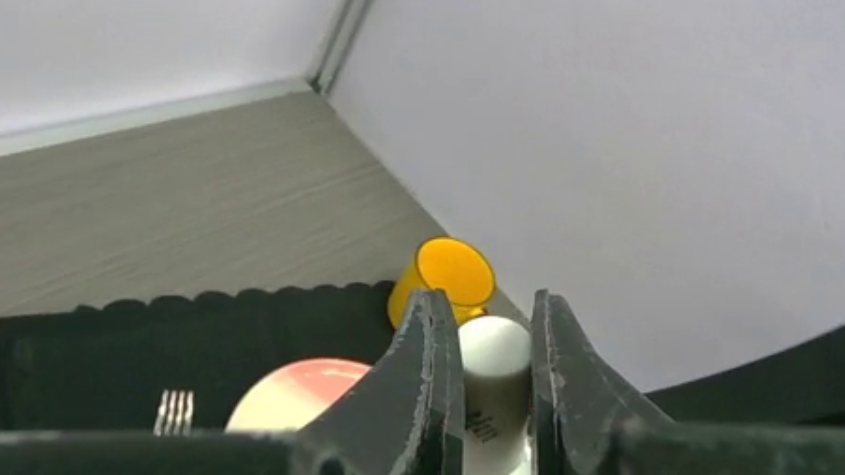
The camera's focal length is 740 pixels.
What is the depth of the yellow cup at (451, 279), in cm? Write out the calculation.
Real size ~ 10.0 cm
Edges: (397, 282), (494, 277)
Size in the image = sqrt((494 - 397)**2 + (282 - 277)**2) = 97 px
Depth = focal length * real size / size in the image = 740 * 10.0 / 97 = 76.3 cm
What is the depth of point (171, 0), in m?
0.737
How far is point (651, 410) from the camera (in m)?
0.087
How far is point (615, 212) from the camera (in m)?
0.822
